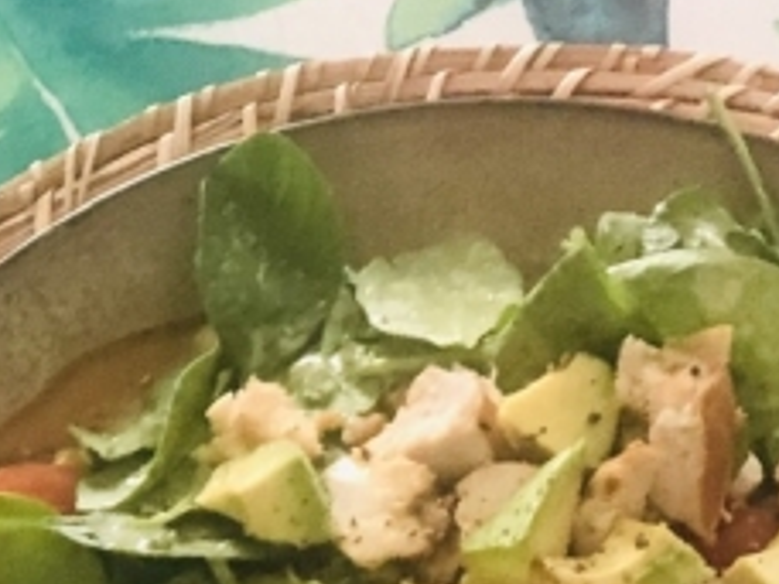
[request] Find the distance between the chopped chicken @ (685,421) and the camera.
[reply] 0.586 m
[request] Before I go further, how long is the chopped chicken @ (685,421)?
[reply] 0.035 m
